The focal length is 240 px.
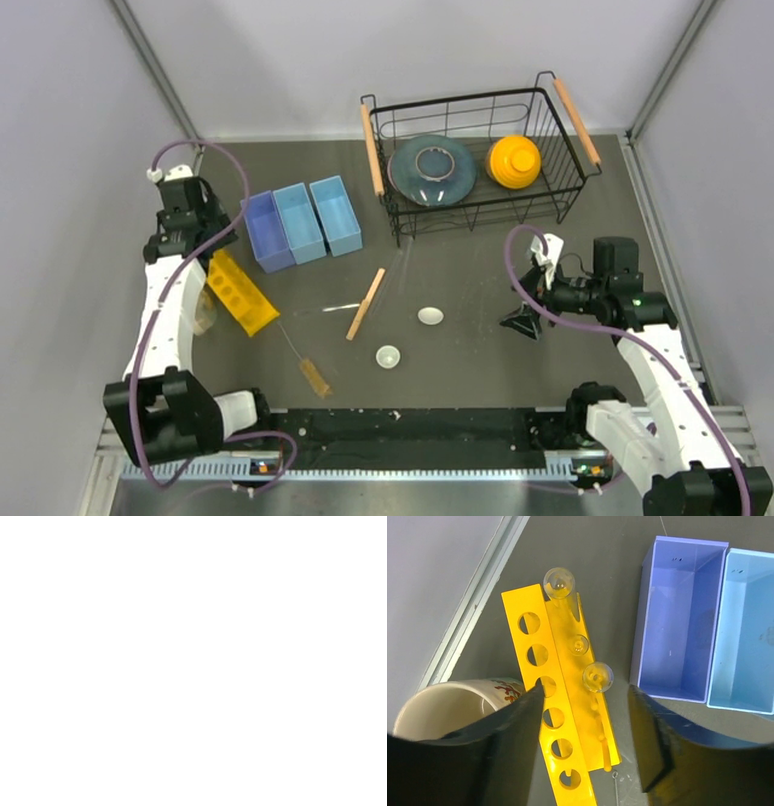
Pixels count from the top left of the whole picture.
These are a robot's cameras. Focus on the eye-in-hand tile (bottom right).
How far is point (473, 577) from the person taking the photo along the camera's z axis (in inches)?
14.14

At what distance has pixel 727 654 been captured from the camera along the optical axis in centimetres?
31.6

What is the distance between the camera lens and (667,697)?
249 mm

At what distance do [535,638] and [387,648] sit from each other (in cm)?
19.4

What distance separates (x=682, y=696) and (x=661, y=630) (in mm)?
96

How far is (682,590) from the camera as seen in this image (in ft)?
1.023

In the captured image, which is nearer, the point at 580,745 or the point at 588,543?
the point at 580,745

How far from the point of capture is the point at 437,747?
0.045 metres

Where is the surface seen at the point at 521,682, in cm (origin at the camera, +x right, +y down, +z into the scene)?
(-8.3, 2.9, 31.5)

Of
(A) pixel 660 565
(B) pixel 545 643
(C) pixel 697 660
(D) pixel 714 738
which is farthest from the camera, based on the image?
(A) pixel 660 565

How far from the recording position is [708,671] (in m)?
0.247

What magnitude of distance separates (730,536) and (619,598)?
6.75 inches

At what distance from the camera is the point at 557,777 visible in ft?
0.764

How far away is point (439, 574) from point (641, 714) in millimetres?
309

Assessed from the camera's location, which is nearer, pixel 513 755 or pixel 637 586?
pixel 513 755

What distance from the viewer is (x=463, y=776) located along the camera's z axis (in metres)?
0.057

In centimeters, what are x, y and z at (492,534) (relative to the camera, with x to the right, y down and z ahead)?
(-13.7, -19.1, 35.1)

